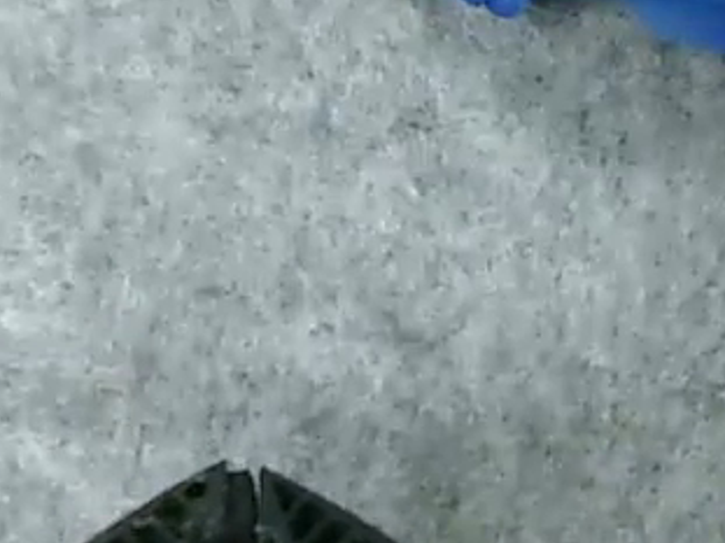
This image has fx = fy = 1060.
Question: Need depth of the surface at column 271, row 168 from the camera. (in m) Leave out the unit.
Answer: 0.139

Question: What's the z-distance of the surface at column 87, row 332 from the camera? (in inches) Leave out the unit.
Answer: 5.3

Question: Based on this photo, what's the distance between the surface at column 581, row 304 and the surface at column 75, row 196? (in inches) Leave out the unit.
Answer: 2.6

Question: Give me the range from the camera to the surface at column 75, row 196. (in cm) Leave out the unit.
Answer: 13.5

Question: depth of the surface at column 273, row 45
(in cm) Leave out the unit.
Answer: 14.0

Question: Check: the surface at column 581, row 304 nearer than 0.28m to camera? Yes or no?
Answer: yes

